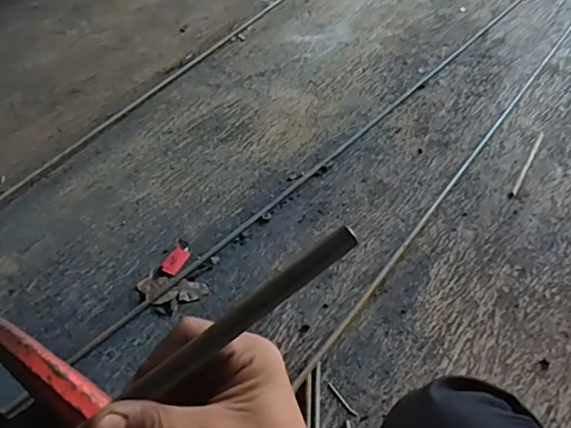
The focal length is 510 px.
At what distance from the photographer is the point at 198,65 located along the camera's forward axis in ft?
5.337

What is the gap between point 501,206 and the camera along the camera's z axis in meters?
1.083

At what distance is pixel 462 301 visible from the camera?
0.938 metres

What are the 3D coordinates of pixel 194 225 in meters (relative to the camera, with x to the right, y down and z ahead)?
(-0.205, 0.025, 1.139)

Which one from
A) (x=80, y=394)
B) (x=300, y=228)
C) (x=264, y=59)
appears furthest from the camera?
(x=264, y=59)

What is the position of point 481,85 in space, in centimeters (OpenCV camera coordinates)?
(53.4, -35.1, 137.9)

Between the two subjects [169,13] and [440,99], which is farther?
[169,13]

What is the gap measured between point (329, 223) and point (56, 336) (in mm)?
590

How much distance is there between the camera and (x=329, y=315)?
94.3 centimetres

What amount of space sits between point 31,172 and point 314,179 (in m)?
0.731

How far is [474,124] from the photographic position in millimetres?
1270

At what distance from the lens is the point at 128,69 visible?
5.370 feet

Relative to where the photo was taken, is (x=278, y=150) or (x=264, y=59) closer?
(x=278, y=150)

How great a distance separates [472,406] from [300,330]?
1.852ft

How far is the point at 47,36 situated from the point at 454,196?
1568 millimetres

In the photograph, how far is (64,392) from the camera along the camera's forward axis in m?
0.374

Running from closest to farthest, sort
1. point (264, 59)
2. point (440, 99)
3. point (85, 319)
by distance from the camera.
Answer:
point (85, 319), point (440, 99), point (264, 59)

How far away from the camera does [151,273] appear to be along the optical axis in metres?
1.059

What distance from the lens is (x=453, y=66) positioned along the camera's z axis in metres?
1.453

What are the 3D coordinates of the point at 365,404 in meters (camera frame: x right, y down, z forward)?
(0.132, 0.312, 0.831)

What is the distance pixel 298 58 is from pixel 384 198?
662mm

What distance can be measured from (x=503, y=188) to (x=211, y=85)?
888 mm

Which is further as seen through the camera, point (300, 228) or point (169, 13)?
point (169, 13)
